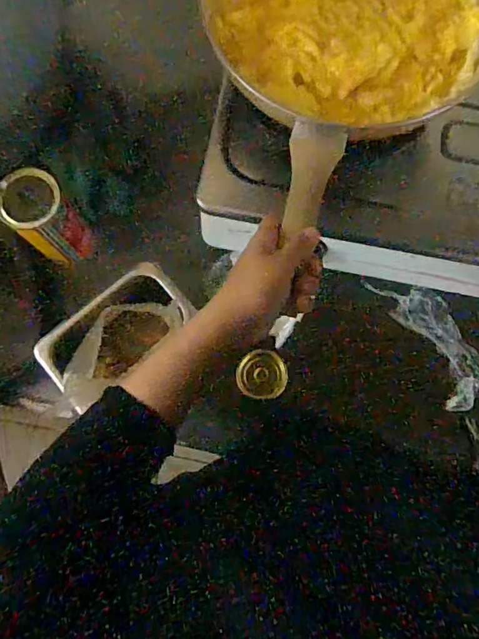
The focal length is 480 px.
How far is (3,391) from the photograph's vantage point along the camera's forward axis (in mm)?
617

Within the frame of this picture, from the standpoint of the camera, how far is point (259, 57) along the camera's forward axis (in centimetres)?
48.2

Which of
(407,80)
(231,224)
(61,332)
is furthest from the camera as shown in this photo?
(231,224)

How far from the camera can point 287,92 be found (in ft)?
1.574

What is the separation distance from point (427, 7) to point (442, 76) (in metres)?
0.079

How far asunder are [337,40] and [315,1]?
58 mm

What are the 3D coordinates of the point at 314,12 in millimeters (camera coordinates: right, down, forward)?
(77, -317, 491)

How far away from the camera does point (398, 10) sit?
0.488 m

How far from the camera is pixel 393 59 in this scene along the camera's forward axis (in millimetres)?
471

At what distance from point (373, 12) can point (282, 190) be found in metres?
0.197

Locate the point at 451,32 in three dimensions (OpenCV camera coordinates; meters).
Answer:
(0.217, -0.294, 0.487)

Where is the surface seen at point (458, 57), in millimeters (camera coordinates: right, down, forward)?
(223, -267, 484)

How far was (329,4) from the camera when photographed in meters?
0.492

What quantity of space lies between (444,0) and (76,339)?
1.747 ft

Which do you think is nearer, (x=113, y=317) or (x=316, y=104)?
(x=316, y=104)

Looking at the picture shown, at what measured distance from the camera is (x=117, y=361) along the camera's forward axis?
54.8 cm

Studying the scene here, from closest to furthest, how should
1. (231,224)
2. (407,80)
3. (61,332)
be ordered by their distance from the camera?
1. (407,80)
2. (61,332)
3. (231,224)

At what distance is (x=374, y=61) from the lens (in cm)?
46.6

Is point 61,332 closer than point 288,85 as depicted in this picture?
No

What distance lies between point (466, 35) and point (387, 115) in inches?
4.82

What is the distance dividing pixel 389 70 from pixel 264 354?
34.1 cm

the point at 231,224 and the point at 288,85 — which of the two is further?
the point at 231,224

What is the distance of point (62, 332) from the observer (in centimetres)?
53.2
